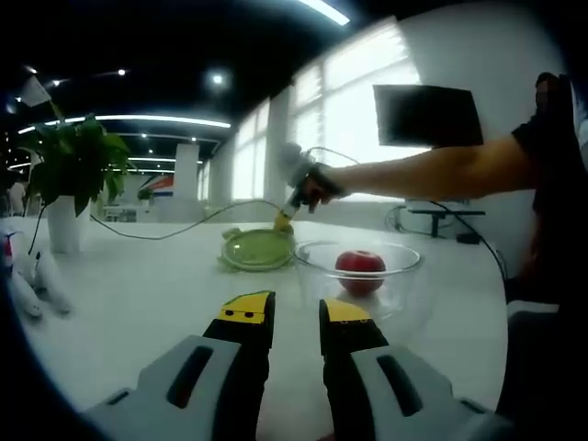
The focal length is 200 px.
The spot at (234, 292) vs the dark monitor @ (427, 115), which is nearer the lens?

Closer: the spot at (234, 292)

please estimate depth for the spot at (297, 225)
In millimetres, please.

The depth is 1097 millimetres.

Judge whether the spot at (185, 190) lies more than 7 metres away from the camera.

Nope.

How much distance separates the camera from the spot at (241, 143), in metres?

The camera is 3.920 metres from the spot at (241, 143).

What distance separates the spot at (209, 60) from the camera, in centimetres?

Approximately 200.1 centimetres.

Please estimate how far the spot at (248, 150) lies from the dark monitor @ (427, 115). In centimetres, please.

Approximately 333.3 centimetres.

